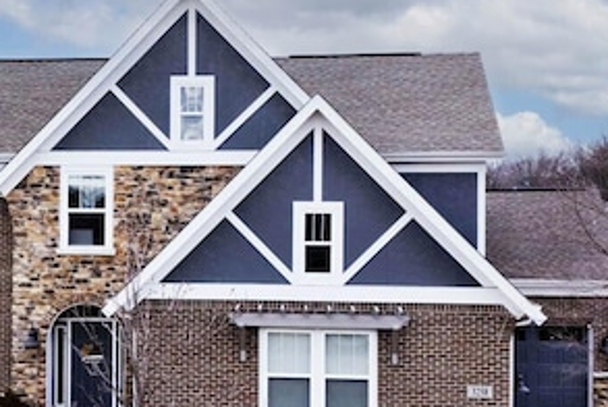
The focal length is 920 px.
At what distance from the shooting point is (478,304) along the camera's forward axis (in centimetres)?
1609

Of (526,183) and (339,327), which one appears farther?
(526,183)

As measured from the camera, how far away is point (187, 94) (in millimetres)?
18849

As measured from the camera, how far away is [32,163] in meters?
18.5

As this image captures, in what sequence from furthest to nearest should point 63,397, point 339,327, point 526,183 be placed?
point 526,183, point 63,397, point 339,327

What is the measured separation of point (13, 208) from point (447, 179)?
29.6 feet

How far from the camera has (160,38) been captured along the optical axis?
18.7 m

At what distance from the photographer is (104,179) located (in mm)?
18777

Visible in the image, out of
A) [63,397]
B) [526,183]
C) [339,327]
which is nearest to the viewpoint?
[339,327]

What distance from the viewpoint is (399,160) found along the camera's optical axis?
19.5 meters

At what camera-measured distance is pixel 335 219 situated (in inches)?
642

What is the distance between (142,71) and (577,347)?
13267 mm

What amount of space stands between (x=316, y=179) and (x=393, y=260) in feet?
6.37

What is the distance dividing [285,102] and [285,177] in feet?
9.70

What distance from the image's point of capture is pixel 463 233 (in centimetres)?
1946

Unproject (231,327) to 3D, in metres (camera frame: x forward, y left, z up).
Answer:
(16.17, 1.28, -2.17)

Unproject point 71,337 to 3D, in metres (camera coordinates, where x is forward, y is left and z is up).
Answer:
(19.42, 4.99, -2.87)

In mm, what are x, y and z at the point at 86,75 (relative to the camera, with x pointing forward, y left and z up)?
(23101, 5513, 3232)

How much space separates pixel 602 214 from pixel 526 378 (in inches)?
197

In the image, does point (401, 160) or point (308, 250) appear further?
point (401, 160)

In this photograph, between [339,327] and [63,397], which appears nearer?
[339,327]

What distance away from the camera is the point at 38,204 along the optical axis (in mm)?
18650

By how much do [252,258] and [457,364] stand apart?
3.98 metres
